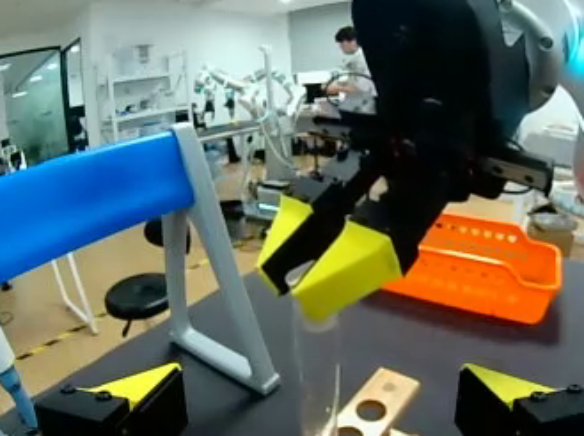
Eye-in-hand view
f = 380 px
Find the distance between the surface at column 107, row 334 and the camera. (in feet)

Roughly 5.7 feet

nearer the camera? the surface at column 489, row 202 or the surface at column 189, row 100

The surface at column 489, row 202

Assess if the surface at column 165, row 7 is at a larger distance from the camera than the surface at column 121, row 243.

Yep

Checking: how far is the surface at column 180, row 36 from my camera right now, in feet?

Roughly 15.7 feet

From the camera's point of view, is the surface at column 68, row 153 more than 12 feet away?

Yep

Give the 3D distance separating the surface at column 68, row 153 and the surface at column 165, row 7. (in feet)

Roughly 8.6 feet

